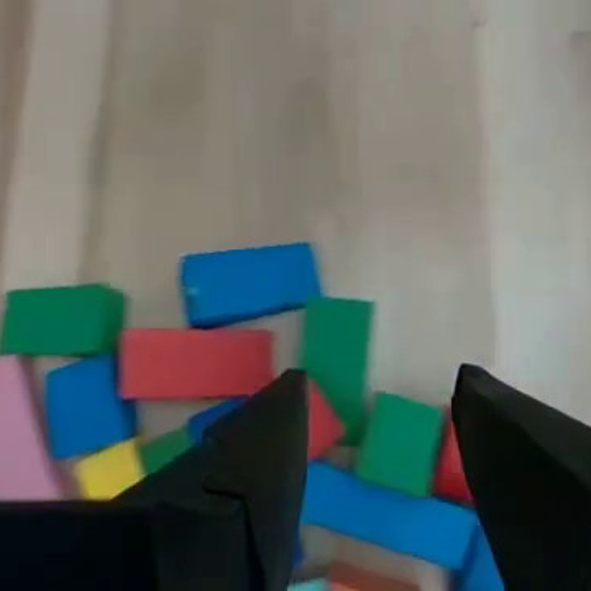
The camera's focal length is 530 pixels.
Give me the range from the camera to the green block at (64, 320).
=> ~23.3 cm
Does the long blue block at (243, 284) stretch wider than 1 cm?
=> yes
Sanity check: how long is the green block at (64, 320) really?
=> ~5.6 cm
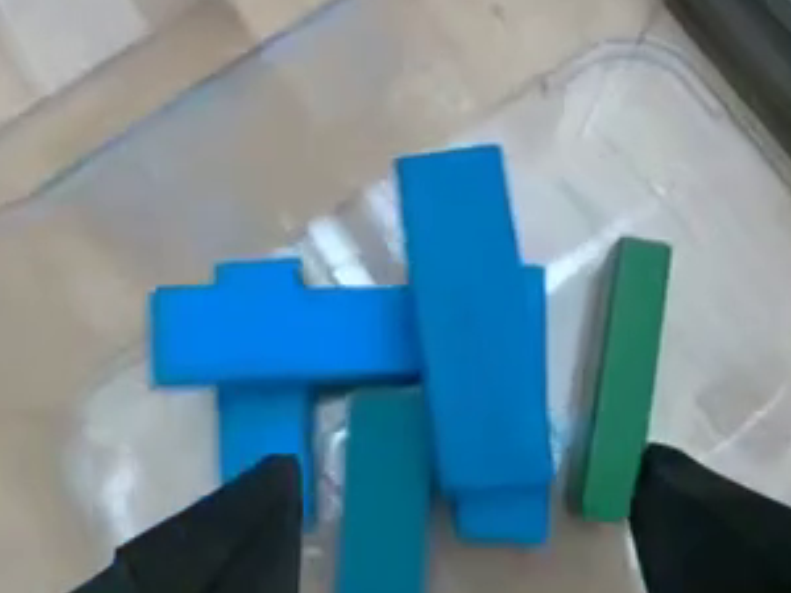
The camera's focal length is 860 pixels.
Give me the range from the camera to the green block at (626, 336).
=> ~22.7 cm
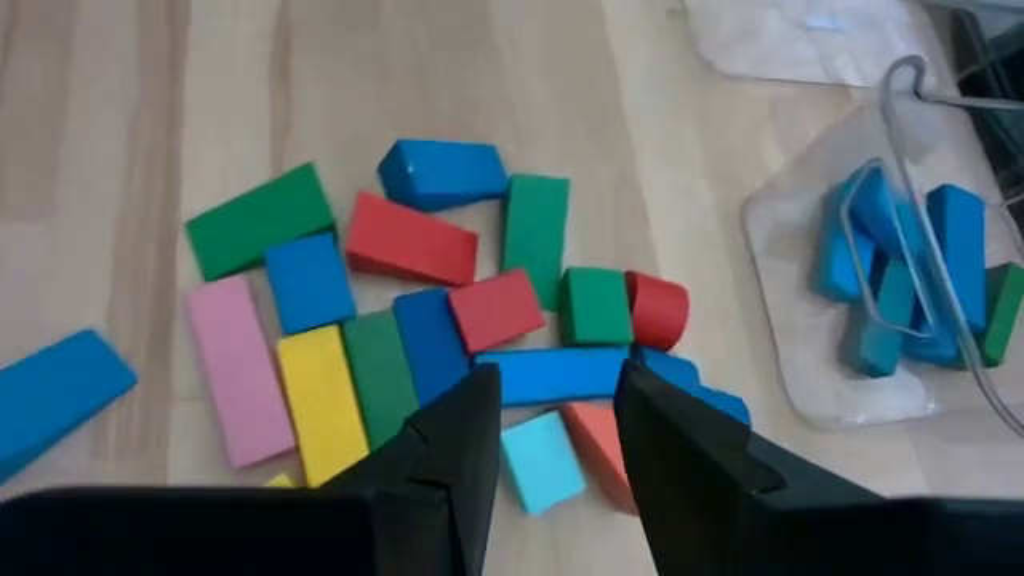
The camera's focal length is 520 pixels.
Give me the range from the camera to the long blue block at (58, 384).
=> ~19.3 cm
